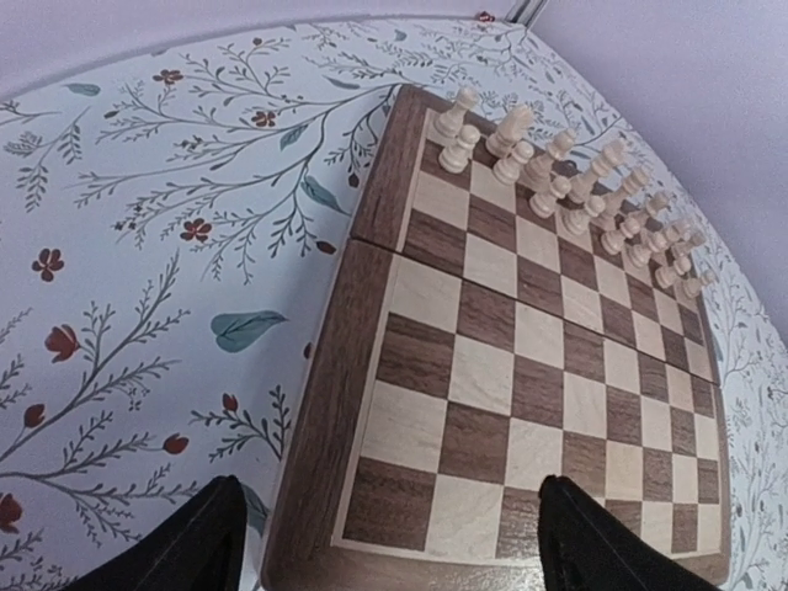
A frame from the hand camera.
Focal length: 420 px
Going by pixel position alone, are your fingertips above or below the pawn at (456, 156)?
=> Below
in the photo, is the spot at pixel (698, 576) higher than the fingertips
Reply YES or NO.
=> NO
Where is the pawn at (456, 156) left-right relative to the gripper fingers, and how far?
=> Right by 3.5 centimeters
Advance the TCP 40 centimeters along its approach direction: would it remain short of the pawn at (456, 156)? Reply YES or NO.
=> NO
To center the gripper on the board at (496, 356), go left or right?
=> Right
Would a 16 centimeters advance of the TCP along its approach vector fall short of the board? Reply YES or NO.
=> NO
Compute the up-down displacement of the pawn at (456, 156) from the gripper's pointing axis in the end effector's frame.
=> Up by 5.8 centimeters
